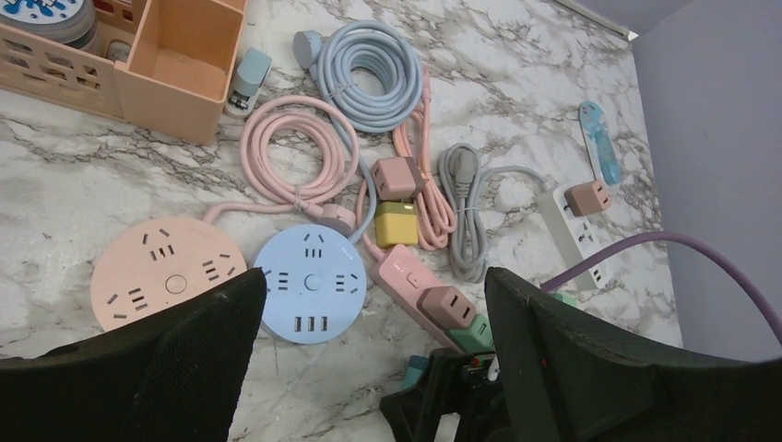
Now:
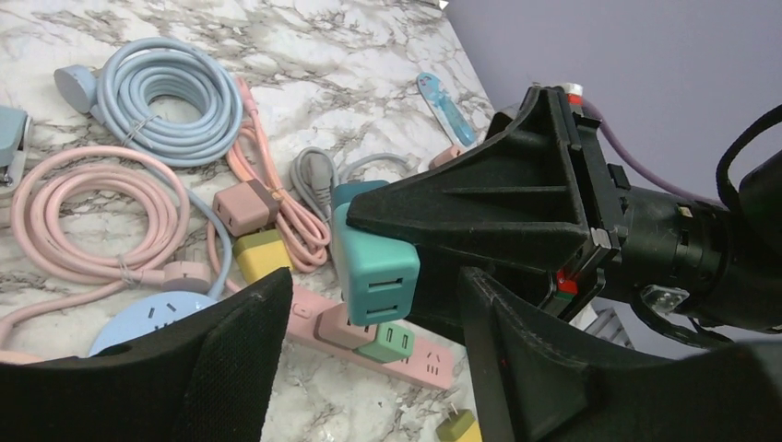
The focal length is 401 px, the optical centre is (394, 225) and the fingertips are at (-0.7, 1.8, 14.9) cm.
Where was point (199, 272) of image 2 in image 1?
[349, 218]
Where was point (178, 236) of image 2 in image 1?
[342, 184]
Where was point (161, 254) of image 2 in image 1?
[325, 195]
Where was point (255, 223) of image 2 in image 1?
[401, 194]
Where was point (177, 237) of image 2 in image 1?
[341, 185]
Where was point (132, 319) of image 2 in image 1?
[292, 237]
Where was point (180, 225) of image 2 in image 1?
[347, 176]
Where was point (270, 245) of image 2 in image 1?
[406, 216]
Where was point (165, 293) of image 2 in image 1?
[319, 226]
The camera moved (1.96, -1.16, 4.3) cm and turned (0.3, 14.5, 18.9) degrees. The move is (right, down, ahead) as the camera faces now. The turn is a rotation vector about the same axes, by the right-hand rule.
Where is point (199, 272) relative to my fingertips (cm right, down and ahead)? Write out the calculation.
In image 1: (349, 218)
Lens distortion: small
With the camera's turn undone = (349, 218) rotated by (-0.3, -14.5, -18.9) degrees = (243, 253)
Disparity in x = 243 − 199 = 44 px
Pixels from centre = 243 − 394 = -151 px
Depth = (focal length × move right − pixels from centre × move ahead) / disparity = (401 × 1.96 − (-151) × 4.3) / 44 = (785.96 − (-649.3)) / 44 = 1435.26 / 44 = 32.6 cm
Right of the camera = (x − centre x) × depth / focal length = (199 − 394) × 32.6 / 401 = -15.9 cm
Down from the camera = (y − centre y) × depth / focal length = (272 − 225) × 32.6 / 401 = 3.8 cm
Offset = (right, down, depth) − fingertips = (-15.9, 3.8, 32.6) − (-0.7, 1.8, 14.9) = (-15.2, 2.0, 17.7) cm
If I closed now, would that point be between the fingertips? no
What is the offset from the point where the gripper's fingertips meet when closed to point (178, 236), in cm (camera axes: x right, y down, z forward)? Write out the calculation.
In image 1: (342, 184)
Lens distortion: small
With the camera's turn undone = (342, 184) rotated by (-0.3, -14.5, -18.9) degrees = (224, 221)
Disparity in x = 224 − 178 = 46 px
Pixels from centre = 224 − 394 = -170 px
Depth = (focal length × move right − pixels from centre × move ahead) / disparity = (401 × 1.96 − (-170) × 4.3) / 46 = (785.96 − (-731)) / 46 = 1516.96 / 46 = 33.0 cm
Right of the camera ≈ -18.0 cm
Down from the camera ≈ 0.8 cm
Offset = (right, down, depth) − fingertips = (-18.0, 0.8, 33.0) − (-0.7, 1.8, 14.9) = (-17.3, -1.0, 18.1) cm
If I closed now, would that point be between the fingertips? no
